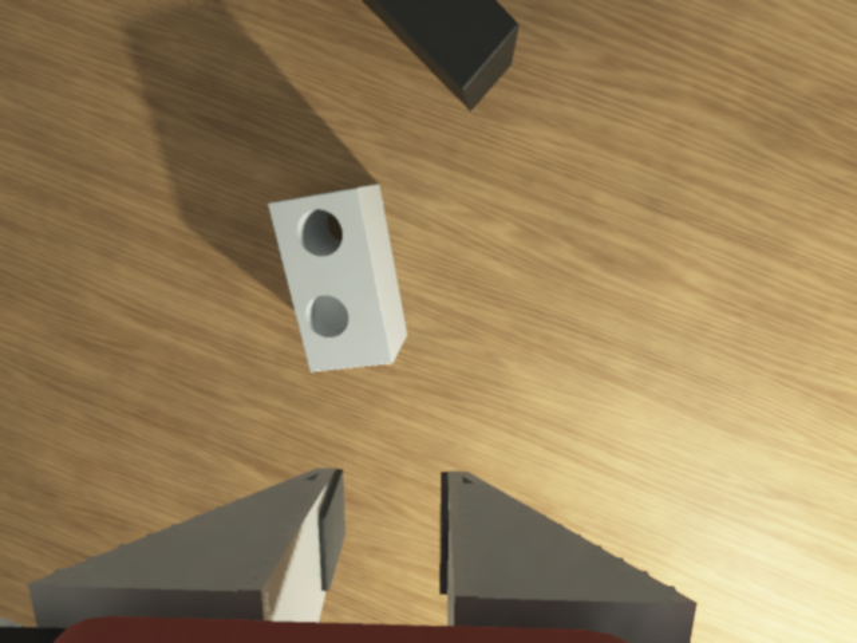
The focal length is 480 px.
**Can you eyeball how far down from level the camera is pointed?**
71 deg

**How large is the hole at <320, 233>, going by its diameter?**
0.026 m

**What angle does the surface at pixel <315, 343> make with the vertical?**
89 deg

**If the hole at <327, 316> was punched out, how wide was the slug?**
0.026 m

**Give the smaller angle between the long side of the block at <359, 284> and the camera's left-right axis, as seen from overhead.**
81 deg

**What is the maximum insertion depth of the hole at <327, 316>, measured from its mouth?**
0.014 m

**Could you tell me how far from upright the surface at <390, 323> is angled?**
1 deg

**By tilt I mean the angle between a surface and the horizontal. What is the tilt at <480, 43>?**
0 deg

